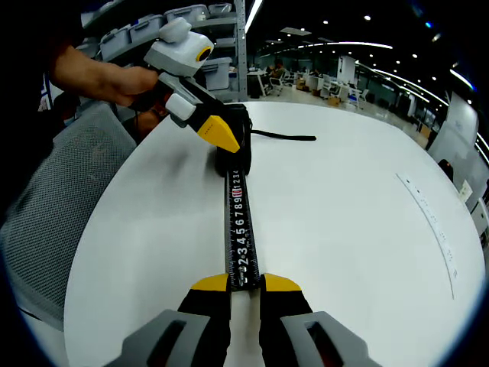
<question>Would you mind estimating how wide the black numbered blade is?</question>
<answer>2.3 cm</answer>
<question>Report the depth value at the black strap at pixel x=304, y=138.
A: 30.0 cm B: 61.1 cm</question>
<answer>A</answer>
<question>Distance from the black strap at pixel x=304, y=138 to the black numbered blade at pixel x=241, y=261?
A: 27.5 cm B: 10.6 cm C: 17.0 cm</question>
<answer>A</answer>
